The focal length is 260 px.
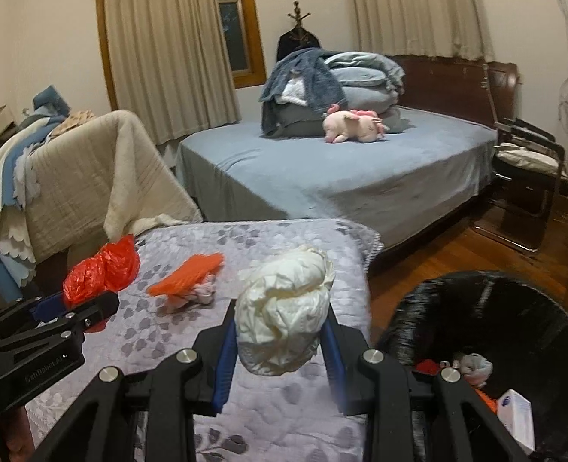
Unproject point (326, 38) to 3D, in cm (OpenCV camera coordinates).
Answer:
(49.8, -224.8, 243.7)

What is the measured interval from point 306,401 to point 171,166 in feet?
8.643

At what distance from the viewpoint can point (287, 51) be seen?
2.371 m

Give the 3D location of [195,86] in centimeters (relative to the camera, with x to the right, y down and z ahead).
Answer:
(-83.7, -138.6, 213.8)

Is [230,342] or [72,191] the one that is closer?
[230,342]

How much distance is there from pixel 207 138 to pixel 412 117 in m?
1.524

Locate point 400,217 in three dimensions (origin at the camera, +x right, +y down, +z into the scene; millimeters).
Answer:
(444, -56, 933)

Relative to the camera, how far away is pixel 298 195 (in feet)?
2.384

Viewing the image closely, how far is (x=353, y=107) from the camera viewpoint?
1.261m

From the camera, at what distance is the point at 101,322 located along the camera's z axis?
5.73 inches

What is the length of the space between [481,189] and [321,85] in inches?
44.11

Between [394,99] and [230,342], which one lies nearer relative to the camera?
[230,342]

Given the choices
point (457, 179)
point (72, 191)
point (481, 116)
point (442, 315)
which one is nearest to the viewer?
point (442, 315)

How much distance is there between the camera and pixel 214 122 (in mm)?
2392

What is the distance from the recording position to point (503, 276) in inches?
11.14

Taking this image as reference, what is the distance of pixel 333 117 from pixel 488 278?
1080mm

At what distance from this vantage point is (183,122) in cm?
226.0

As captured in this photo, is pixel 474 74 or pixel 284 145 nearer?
pixel 284 145

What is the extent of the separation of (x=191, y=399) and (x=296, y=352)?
0.050m

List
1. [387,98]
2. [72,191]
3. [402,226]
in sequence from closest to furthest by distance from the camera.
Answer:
1. [72,191]
2. [402,226]
3. [387,98]

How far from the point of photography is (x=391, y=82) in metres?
1.157

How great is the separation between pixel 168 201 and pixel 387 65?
1296mm

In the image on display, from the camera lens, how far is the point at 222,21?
2.066 meters
